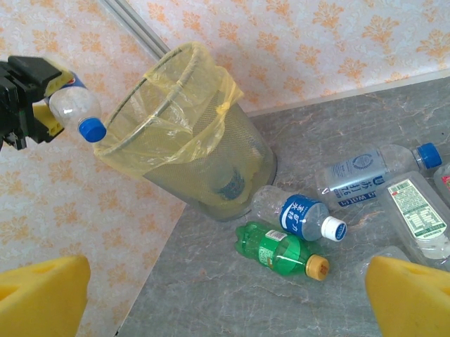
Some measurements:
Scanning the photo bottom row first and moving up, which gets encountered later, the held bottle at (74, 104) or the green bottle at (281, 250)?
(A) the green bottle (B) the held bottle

B

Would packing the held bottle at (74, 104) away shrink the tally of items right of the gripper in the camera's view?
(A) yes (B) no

B

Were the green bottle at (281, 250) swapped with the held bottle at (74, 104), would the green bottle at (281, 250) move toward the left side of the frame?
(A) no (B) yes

B

